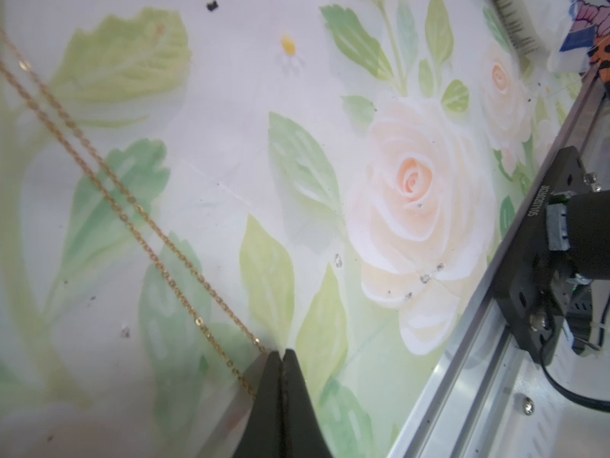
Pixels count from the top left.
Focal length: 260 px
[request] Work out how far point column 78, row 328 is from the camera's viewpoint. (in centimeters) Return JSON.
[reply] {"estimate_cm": 7.0}
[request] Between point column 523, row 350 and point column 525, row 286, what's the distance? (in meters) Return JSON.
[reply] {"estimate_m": 0.043}
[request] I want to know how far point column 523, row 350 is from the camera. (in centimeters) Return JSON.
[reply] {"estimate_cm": 19.5}
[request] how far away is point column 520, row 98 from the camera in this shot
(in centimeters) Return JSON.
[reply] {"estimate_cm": 24.1}
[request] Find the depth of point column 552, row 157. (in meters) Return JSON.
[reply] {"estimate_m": 0.264}
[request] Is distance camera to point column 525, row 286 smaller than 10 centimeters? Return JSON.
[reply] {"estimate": false}
